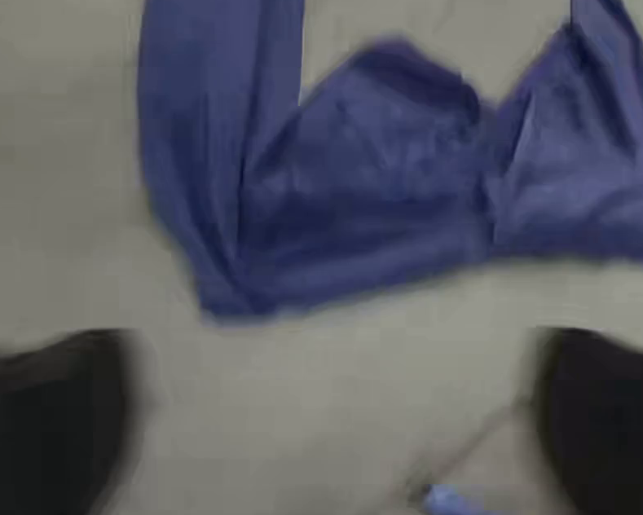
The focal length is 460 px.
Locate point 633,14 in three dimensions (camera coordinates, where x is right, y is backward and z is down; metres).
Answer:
(0.471, -0.516, -0.326)

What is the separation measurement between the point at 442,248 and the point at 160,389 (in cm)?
18.4

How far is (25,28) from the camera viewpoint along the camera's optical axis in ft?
0.706

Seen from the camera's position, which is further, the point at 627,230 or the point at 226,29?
the point at 627,230

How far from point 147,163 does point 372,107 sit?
0.492ft

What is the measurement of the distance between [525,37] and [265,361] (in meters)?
0.371

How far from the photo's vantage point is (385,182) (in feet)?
0.937

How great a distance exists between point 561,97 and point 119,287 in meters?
0.396

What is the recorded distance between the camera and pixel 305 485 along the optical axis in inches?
9.39

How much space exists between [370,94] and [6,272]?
24.4cm

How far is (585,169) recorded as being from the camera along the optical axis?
363 millimetres

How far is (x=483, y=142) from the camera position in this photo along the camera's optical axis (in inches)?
12.84

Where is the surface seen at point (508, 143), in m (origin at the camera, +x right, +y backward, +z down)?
(0.147, -0.336, -0.084)

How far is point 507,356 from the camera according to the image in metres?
0.303

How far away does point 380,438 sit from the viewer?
26.0cm

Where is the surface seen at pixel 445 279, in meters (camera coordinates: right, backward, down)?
(0.079, -0.298, 0.016)

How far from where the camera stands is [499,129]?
336mm

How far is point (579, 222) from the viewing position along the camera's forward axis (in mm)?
346

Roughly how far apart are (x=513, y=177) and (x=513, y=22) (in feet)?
0.593

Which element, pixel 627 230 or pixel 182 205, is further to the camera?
pixel 627 230
